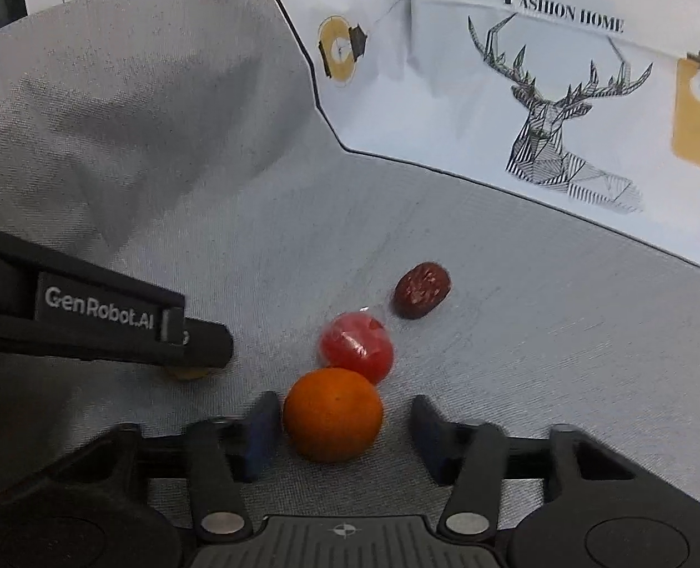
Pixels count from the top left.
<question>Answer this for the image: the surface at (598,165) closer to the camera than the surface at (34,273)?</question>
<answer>No</answer>
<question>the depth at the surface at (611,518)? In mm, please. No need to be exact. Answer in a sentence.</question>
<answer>Relative to the camera, the surface at (611,518) sits at a depth of 50 millimetres.</answer>
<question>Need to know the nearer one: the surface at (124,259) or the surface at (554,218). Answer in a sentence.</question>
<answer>Comparing the surface at (124,259) and the surface at (554,218), the smaller distance from the camera belongs to the surface at (124,259).</answer>
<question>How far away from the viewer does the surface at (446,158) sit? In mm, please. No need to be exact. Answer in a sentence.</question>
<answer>Seen from the camera, the surface at (446,158) lies at a depth of 338 millimetres.</answer>
